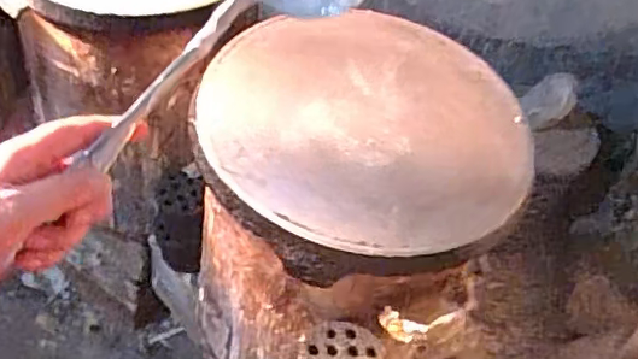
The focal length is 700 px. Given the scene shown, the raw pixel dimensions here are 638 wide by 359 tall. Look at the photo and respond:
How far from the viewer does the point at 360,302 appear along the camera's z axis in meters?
0.804

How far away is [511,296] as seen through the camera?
5.788 feet

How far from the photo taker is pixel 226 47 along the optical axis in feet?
2.752

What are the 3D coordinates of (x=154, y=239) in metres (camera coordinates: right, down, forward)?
(-0.297, 0.108, 1.251)

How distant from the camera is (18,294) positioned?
155.2 cm

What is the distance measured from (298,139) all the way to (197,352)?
2.865 ft

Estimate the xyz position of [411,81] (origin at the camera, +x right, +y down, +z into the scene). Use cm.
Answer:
(11.0, -11.8, 84.9)

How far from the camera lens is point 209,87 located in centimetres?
80.7

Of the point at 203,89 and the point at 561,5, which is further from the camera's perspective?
the point at 561,5

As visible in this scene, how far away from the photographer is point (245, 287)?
86.8 cm

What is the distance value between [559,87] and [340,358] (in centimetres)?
94.7

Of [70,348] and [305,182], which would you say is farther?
[70,348]

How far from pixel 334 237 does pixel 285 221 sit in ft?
0.172

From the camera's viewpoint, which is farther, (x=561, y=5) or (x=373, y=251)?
(x=561, y=5)

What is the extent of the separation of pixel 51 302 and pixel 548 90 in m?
1.189

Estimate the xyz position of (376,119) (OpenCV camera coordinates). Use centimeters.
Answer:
(6.5, -6.8, 80.4)

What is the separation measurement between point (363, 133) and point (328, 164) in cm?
6.4

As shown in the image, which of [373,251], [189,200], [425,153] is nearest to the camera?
[373,251]

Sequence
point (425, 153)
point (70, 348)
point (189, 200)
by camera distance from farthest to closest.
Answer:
point (70, 348)
point (189, 200)
point (425, 153)

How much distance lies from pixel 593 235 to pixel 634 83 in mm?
360

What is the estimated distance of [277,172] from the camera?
2.421ft

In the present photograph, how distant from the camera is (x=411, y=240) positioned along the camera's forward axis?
27.98 inches

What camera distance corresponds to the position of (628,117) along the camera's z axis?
5.515 feet
